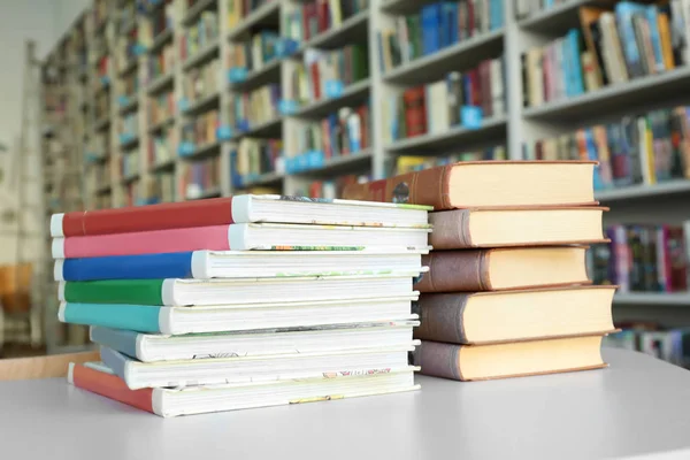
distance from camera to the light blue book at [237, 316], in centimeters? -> Approx. 88.7 centimeters.
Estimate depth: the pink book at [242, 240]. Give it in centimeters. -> Approx. 87.5 centimeters.
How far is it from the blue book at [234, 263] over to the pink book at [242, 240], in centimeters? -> Approx. 1.8 centimeters.
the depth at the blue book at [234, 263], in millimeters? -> Approx. 876 millimeters.
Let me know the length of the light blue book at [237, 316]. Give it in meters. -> Approx. 0.276 meters.
